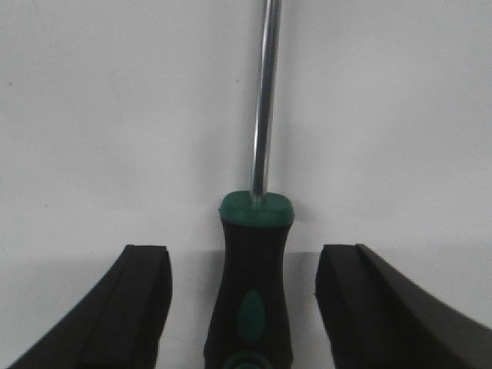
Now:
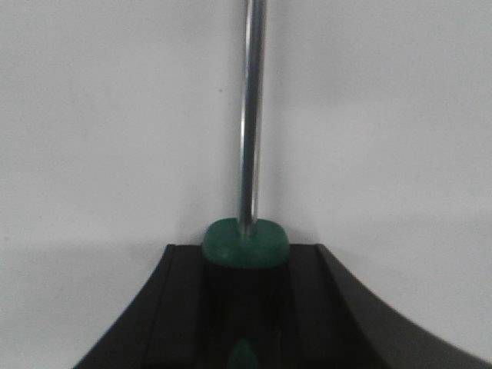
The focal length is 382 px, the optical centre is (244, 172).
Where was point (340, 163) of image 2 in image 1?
[329, 149]
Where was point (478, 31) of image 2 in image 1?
[445, 38]
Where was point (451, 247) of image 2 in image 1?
[424, 224]
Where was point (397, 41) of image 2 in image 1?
[377, 46]
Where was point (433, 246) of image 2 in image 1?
[408, 223]
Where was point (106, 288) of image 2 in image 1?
hidden
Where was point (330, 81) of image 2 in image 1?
[321, 78]
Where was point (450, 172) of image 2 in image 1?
[422, 158]
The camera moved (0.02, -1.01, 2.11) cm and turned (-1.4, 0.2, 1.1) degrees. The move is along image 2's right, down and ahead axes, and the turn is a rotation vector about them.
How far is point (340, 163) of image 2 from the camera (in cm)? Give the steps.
Match in image 1: (329, 149)
Lens distortion: small
Corrected for the turn = (329, 149) rotated by (1.4, -0.2, -1.1) degrees = (327, 138)
Disparity in y = 138 - 163 = -25 px
Pixels from centre = 138 - 172 = -34 px
Depth = (focal length × move down - pixels from centre × move ahead) / disparity = (382 × (-1.01) - (-34) × 2.11) / (-25) = (-385.82 - (-71.74)) / (-25) = -314.08 / (-25) = 12.6 cm
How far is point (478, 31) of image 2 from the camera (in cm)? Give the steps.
Match in image 1: (445, 38)
Lens distortion: small
Corrected for the turn = (445, 38) rotated by (1.4, -0.2, -1.1) degrees = (442, 24)
Disparity in x = 442 - 478 = -36 px
Pixels from centre = 442 - 244 = 198 px
Depth = (focal length × move right - pixels from centre × move ahead) / disparity = (382 × 0.02 - 198 × 2.11) / (-36) = (7.64 - 417.78) / (-36) = -410.14 / (-36) = 11.4 cm
